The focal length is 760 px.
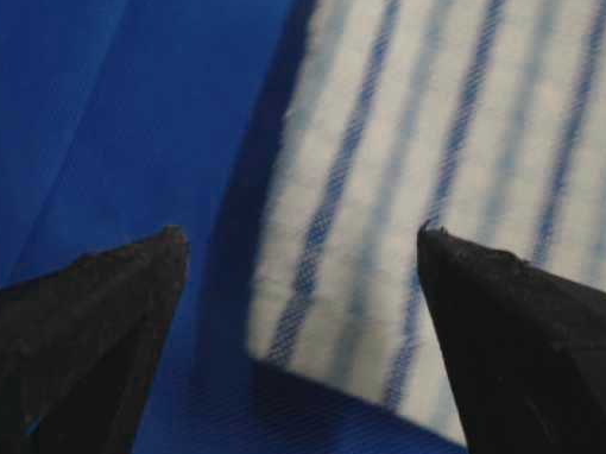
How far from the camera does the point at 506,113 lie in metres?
0.183

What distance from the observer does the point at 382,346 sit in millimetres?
174

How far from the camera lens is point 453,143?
18.2 cm

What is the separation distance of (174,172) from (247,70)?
0.031 metres

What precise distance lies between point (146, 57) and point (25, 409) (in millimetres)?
117

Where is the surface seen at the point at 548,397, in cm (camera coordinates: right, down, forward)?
(3.1, 2.1, 9.6)

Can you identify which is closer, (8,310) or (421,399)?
(8,310)

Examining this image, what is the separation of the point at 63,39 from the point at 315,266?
0.284 feet

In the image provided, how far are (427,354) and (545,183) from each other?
0.161 ft

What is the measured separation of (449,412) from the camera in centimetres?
17.0

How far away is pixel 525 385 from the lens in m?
0.104

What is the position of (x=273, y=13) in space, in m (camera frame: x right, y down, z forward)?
(-0.007, -0.054, 0.190)

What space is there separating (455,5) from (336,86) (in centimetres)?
3.6

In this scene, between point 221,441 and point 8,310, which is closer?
point 8,310

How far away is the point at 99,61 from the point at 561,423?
0.145 metres

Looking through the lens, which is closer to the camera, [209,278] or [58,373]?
[58,373]

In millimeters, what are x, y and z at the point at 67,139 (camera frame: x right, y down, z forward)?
(-59, -22, 187)

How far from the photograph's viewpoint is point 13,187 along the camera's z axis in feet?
0.603

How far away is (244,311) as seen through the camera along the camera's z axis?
0.580ft

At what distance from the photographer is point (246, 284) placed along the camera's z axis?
17.8 cm

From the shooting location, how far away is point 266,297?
17.7 cm
